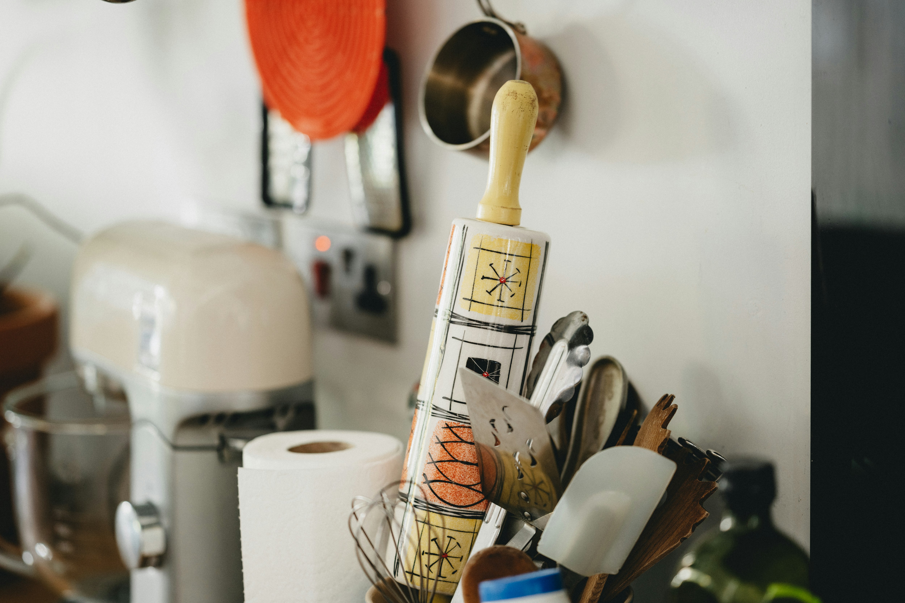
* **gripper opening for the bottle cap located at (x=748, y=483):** 3 centimetres
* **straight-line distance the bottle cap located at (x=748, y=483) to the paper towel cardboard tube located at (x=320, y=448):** 35 centimetres
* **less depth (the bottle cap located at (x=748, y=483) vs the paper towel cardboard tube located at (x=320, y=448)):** the bottle cap
